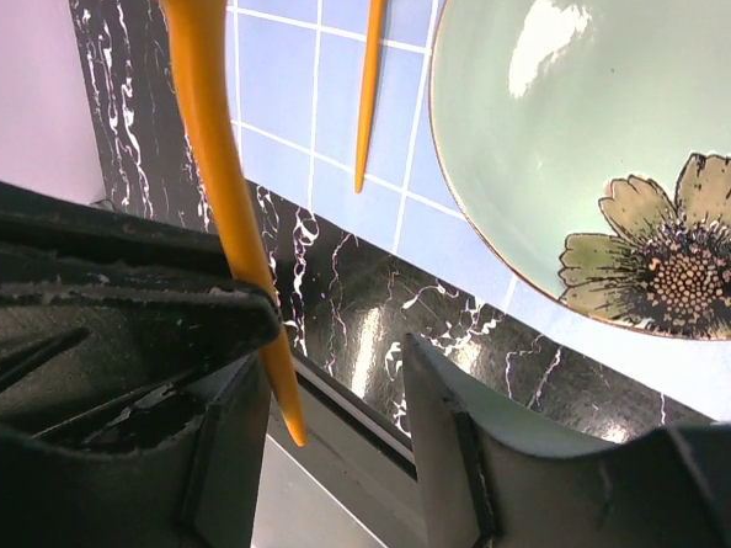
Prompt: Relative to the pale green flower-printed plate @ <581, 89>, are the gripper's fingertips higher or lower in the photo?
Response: In the photo, the gripper's fingertips appear lower than the pale green flower-printed plate @ <581, 89>.

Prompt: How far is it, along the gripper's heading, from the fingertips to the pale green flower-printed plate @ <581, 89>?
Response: Around 11.4 centimetres forward.

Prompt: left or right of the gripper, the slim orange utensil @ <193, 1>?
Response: Left, that's it.

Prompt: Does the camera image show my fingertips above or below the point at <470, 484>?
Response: The fingertips appear above the point at <470, 484> in the camera image.

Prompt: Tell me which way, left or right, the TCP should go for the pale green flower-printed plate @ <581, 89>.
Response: I'm going with right.

